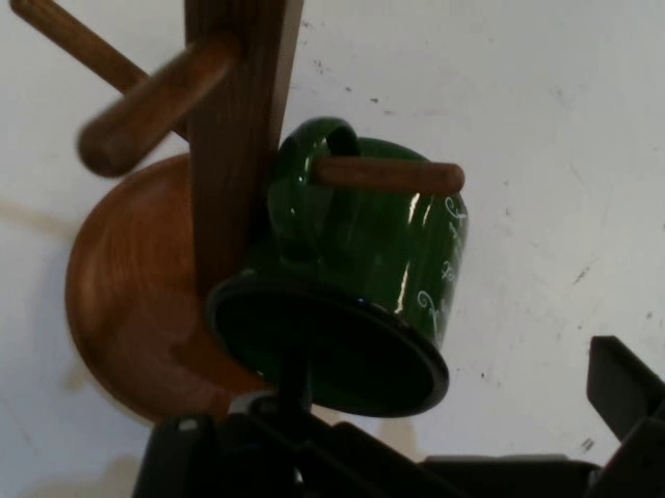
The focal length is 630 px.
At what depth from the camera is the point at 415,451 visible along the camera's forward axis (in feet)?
1.02

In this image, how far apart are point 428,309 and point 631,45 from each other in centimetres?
35.8

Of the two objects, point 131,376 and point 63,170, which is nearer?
point 131,376

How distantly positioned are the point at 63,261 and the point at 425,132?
0.734ft

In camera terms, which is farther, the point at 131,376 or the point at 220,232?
the point at 131,376

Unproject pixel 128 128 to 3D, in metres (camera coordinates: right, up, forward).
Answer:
(-0.031, 0.018, 0.096)

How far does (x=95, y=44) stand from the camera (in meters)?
0.18

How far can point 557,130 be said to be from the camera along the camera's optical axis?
1.362 feet

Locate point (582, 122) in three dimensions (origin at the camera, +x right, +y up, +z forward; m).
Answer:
(0.166, 0.084, 0.422)

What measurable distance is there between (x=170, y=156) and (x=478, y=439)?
22.6cm

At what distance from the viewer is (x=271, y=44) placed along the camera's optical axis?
0.15 metres

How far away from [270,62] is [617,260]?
0.29m

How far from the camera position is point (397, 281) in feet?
0.66

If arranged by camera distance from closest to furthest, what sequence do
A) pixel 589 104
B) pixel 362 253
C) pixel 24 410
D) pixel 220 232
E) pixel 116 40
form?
pixel 362 253, pixel 220 232, pixel 24 410, pixel 116 40, pixel 589 104

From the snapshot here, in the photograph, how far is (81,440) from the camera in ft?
0.94

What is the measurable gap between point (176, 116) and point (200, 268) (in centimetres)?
17.7

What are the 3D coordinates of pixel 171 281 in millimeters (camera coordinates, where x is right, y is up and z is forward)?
(-82, -17, 321)

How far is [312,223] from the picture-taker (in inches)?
7.68

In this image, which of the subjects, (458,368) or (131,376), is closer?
(131,376)

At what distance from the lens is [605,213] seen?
0.39m

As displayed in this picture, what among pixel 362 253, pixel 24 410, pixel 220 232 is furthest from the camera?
pixel 24 410

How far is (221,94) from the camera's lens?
0.17 m

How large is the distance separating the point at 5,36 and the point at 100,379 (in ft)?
0.72
